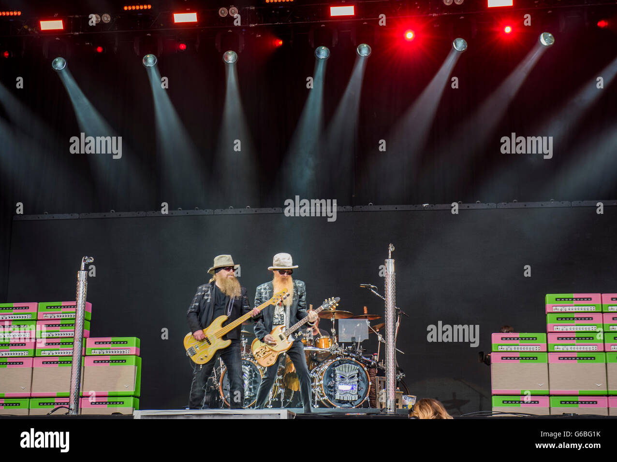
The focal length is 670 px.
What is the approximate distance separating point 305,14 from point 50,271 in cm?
545

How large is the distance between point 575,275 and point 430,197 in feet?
7.56

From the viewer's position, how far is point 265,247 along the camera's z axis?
389 inches

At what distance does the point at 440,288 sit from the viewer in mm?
9487

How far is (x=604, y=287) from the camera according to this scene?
9285 mm

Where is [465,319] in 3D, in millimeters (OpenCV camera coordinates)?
(2209, 1248, 9337)

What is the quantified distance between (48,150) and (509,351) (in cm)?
762

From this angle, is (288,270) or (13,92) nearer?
(288,270)

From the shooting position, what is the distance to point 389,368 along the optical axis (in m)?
5.32

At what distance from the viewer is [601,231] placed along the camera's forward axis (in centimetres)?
939

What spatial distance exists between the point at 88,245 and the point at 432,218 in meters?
5.20

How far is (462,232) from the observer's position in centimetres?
962

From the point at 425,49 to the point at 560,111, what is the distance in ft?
7.21

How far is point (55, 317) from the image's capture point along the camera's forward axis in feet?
24.5

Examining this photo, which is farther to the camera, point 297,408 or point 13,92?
point 13,92

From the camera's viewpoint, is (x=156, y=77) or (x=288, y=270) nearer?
(x=288, y=270)

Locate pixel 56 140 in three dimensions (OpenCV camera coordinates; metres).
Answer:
(-3.98, -1.44, 10.53)

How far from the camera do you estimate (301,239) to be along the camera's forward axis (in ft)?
32.2

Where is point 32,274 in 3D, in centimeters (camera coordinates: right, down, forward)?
(-422, 67, 1019)

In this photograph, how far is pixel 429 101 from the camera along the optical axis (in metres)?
10.0

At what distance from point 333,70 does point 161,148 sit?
2928 mm
